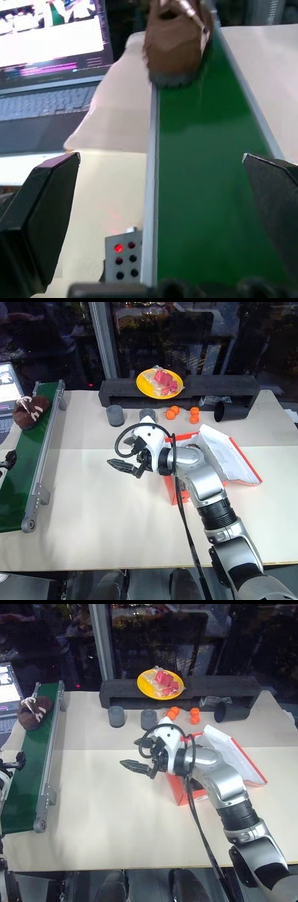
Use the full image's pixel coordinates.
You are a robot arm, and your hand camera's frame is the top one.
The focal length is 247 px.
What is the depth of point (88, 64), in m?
0.560
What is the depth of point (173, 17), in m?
0.239
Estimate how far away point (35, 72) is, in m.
0.586
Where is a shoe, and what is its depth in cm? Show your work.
Position in the image: (176, 43)
Edges: (144, 43), (208, 43)
Span in the image = 208 − 144 = 64 px
True span ≈ 6.3 cm
Distance from the camera = focal length × true span / span in the image = 247 × 6.3 / 64 = 24.3 cm
